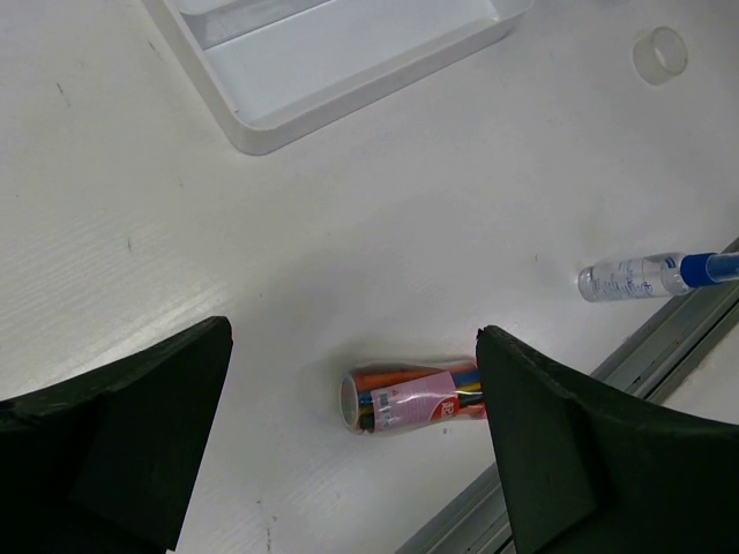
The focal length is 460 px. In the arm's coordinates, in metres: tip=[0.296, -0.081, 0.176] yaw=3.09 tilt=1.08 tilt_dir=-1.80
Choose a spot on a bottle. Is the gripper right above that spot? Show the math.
Bottle: at (673, 274)
Going straight down, the gripper lands at: (284, 344)
Gap right in the image ~ 0.256 m
Gap up in the image ~ 0.048 m
Image right, in the arm's axes = (cos(yaw), sin(yaw)) = (cos(3.09), sin(3.09)) = (-0.999, 0.052)
Image up, in the arm's axes = (-sin(yaw), cos(yaw)) = (-0.052, -0.999)
Move = gap right * image right + gap up * image up = 0.256 * (-0.999, 0.052) + 0.048 * (-0.052, -0.999) = (-0.258, -0.035) m
Goal = tip + move = (0.296, -0.081) + (-0.258, -0.035) = (0.038, -0.116) m
Distance to move = sqrt((-0.258)**2 + (-0.035)**2) = 0.260 m
Lined up (within 0.02 m)? 0.260 >= 0.02, so no
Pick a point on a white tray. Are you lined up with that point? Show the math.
White tray: at (281, 68)
Going straight down, the gripper lands at: (284, 344)
Gap right in the image ~ -0.011 m
Gap up in the image ~ 0.196 m
Image right, in the arm's axes = (cos(yaw), sin(yaw)) = (cos(3.09), sin(3.09)) = (-0.999, 0.052)
Image up, in the arm's axes = (-sin(yaw), cos(yaw)) = (-0.052, -0.999)
Move = gap right * image right + gap up * image up = -0.011 * (-0.999, 0.052) + 0.196 * (-0.052, -0.999) = (0.001, -0.196) m
Goal = tip + move = (0.296, -0.081) + (0.001, -0.196) = (0.297, -0.277) m
Distance to move = sqrt(0.001**2 + (-0.196)**2) = 0.196 m
Lined up (within 0.02 m)? 0.196 >= 0.02, so no
